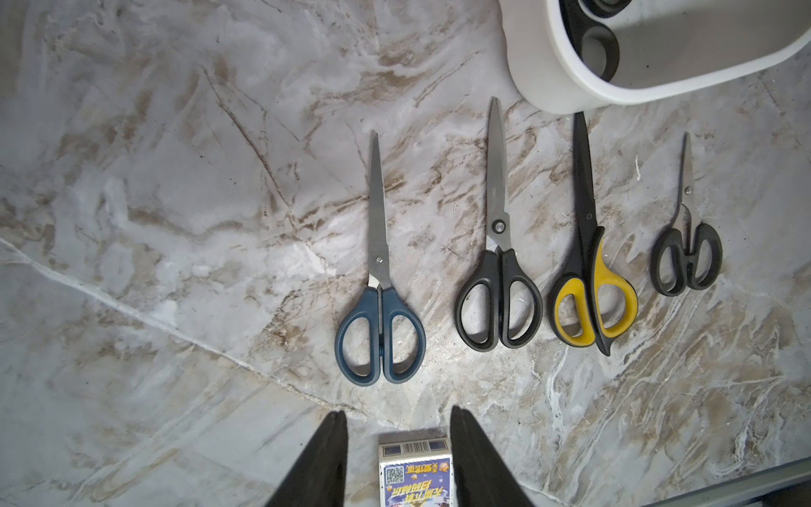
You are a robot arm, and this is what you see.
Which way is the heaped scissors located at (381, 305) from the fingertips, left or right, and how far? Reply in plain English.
The lateral move that lines the hand up with the heaped scissors located at (381, 305) is 1.4 cm to the left.
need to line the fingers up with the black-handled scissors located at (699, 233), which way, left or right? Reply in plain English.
To line up with the black-handled scissors located at (699, 233), the gripper must shift right.
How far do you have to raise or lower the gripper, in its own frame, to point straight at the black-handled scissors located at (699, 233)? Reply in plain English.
From the hand camera's perspective, the black-handled scissors located at (699, 233) is offset from the gripper centerline by 0.7 cm up.
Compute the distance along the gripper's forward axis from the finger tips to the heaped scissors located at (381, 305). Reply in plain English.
Projected onto the approach axis, the distance from the fingertips to the heaped scissors located at (381, 305) comes to 10.8 cm.
